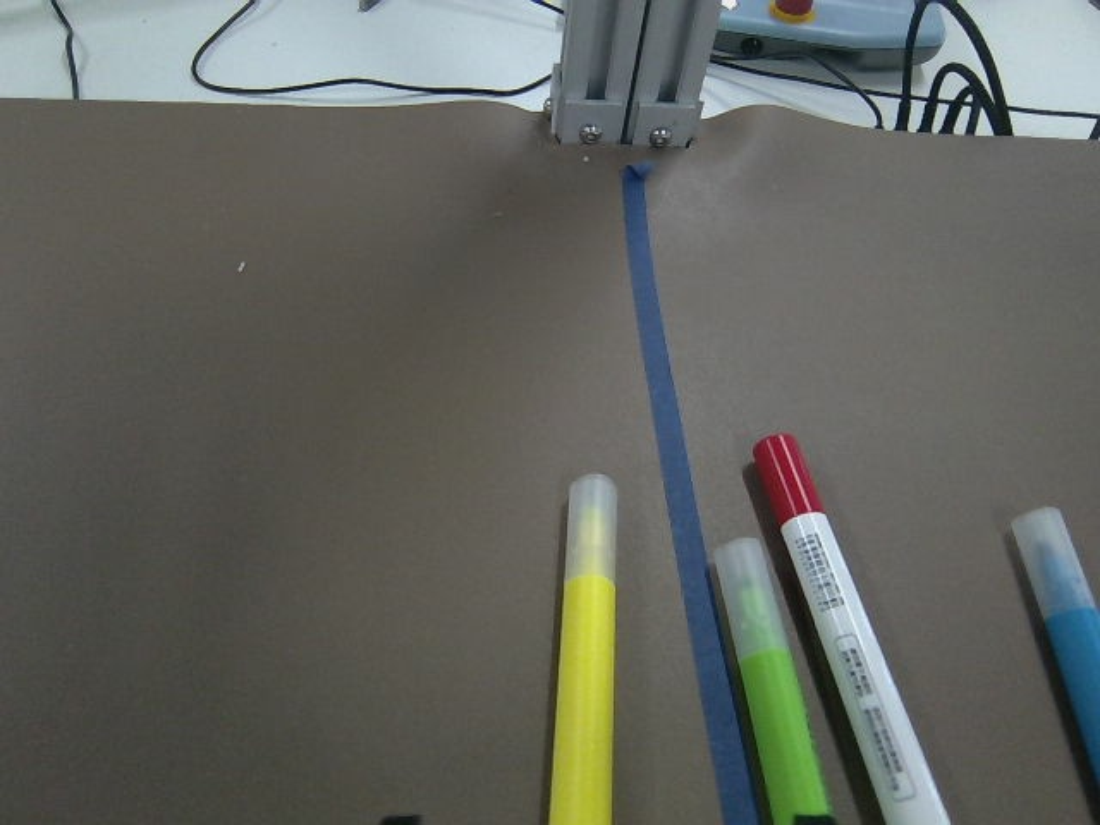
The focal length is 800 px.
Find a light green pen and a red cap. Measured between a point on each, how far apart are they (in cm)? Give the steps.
Light green pen: at (777, 708), depth: about 22.1 cm
Red cap: at (788, 485), depth: about 26.3 cm
Offset in the image plane: about 6.0 cm
Depth offset = 26.3 - 22.1 = 4.2 cm
Straight-line distance = sqrt(offset in the image plane^2 + depth offset^2) = sqrt(6.0^2 + 4.2^2) = 7.3 cm
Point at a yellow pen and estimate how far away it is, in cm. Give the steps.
Position in the image: (586, 653)
Opposite edges: (561, 649), (615, 650)
Size in the image = sqrt((615 - 561)^2 + (650 - 649)^2) = 54 px
Real size: about 1.5 cm
Distance = focal length * real size / size in the image = 800 * 1.5 / 54 = 22.2 cm
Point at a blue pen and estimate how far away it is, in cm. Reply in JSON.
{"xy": [1068, 605], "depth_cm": 24.6}
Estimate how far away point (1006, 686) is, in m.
0.24
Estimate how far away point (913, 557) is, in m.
0.26
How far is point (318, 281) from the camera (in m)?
0.32
